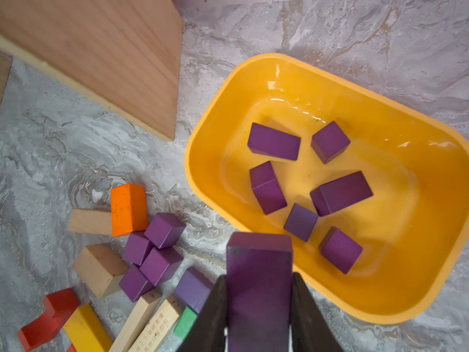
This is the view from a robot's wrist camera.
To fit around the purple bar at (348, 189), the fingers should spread 3 cm.
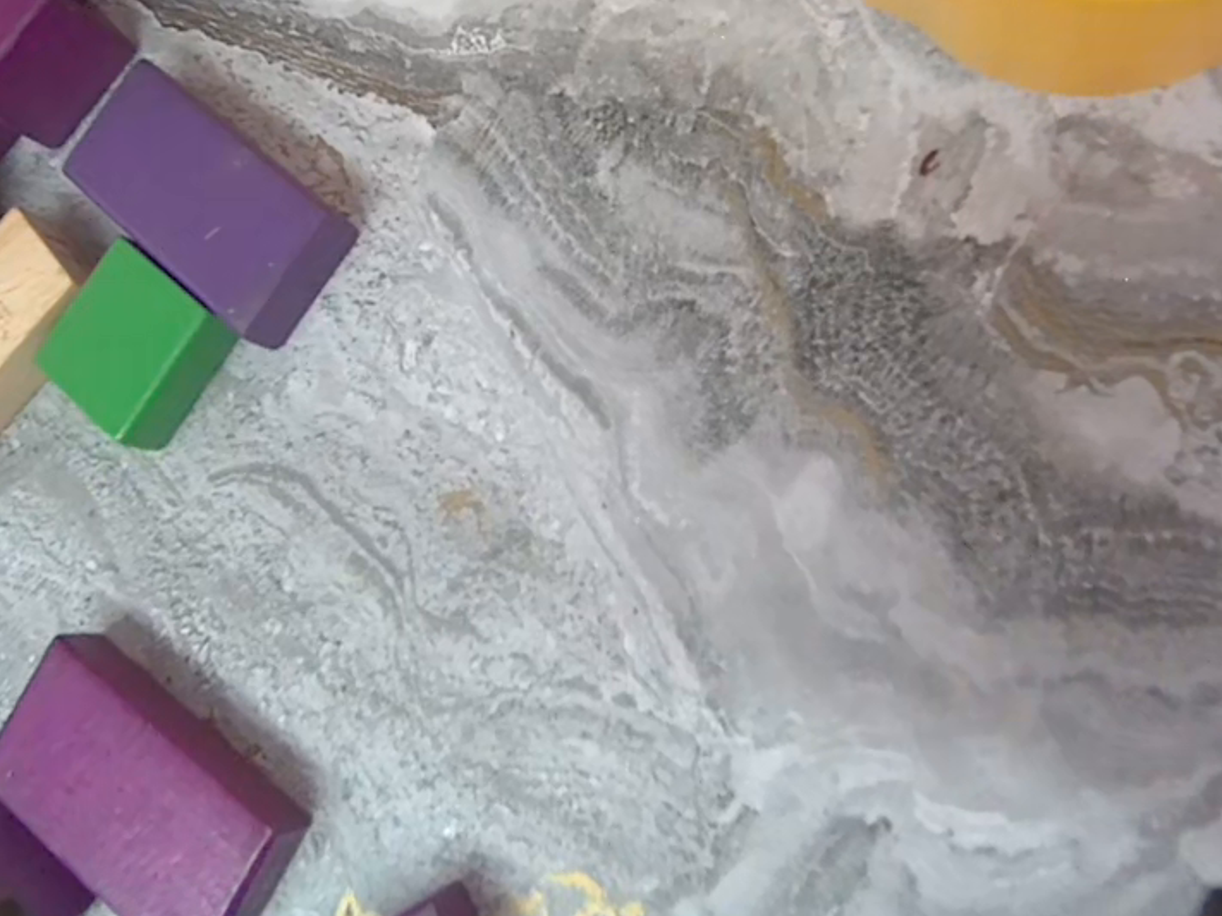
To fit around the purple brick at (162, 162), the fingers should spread 3 cm.
